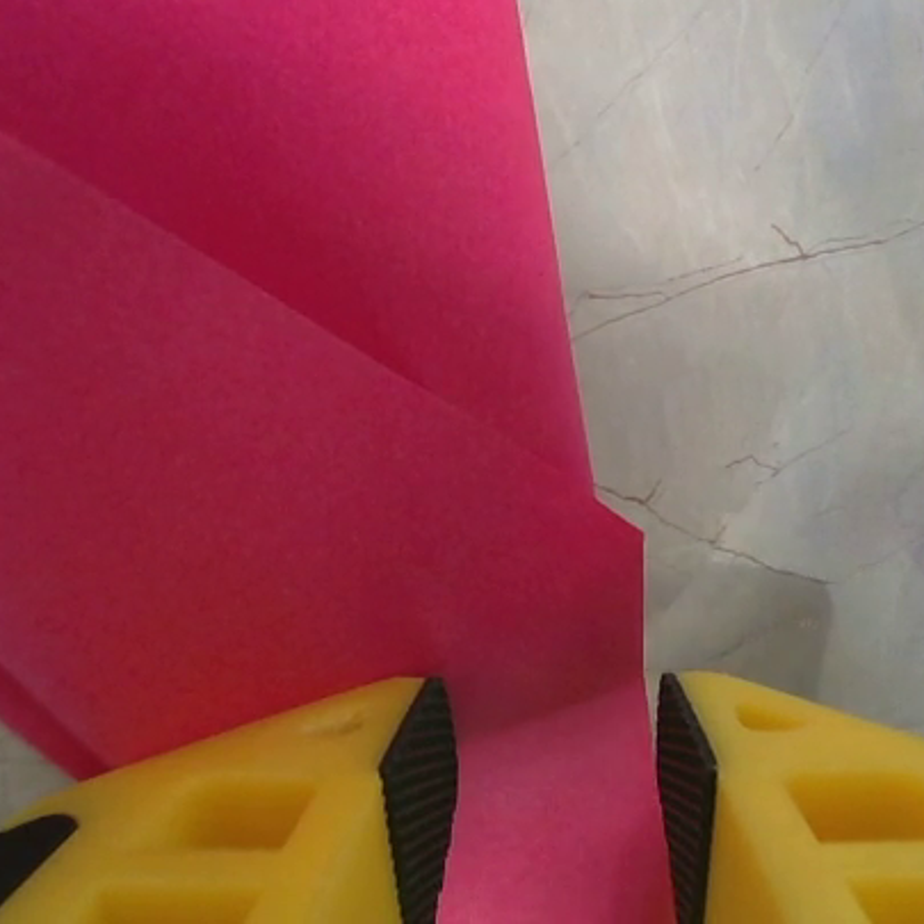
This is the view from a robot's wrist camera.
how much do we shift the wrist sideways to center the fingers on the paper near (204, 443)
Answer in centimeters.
2.8cm left

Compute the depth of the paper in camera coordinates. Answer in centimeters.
7.3cm

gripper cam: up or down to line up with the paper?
up

